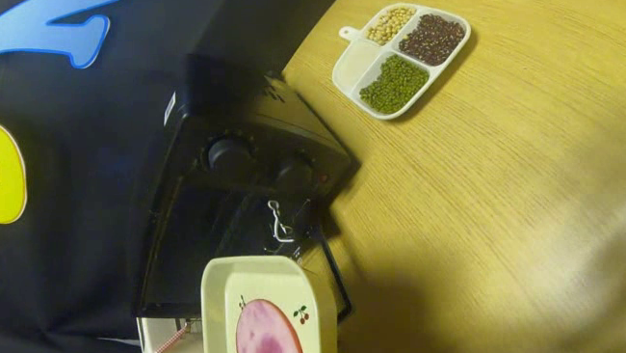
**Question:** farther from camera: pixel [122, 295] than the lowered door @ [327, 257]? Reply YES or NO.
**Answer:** YES

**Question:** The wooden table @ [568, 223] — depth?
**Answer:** 15.1 cm

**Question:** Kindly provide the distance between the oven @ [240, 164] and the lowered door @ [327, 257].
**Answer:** 14.7 cm

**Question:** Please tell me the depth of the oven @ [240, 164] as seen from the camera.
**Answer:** 26.2 cm

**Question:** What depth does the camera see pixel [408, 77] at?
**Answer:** 28.6 cm

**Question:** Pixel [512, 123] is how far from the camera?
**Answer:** 20.2 cm

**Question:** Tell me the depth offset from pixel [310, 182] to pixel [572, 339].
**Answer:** -19.1 cm

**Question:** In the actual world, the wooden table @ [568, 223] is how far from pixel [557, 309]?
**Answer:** 6.6 cm

